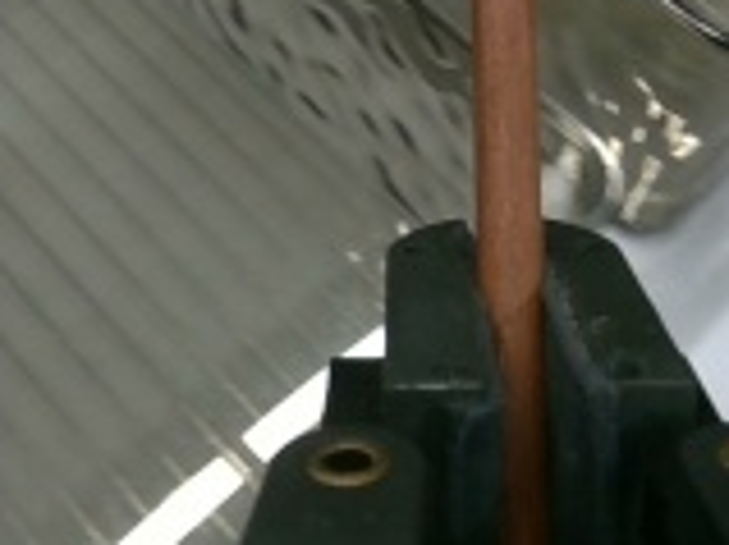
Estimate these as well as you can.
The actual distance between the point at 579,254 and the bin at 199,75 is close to 181 mm.
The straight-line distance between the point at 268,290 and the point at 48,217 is 57 mm.
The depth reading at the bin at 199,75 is 259 mm.
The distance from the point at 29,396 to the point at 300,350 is 60 mm.
